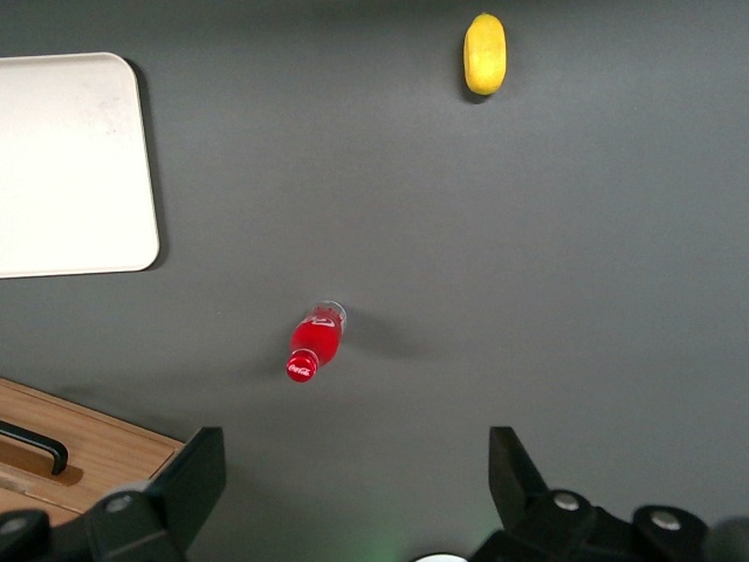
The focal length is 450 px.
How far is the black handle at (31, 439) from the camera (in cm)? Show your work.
Real size ≈ 8.1 cm
Edge pixels: (11, 424), (66, 465)
Size in pixels = √((66 - 11)² + (465 - 424)²) = 69 px
Depth = focal length × real size / size in pixels = 450 × 8.1 / 69 = 52.8 cm
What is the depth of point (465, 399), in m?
0.65
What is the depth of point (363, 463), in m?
0.66
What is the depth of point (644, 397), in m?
0.65
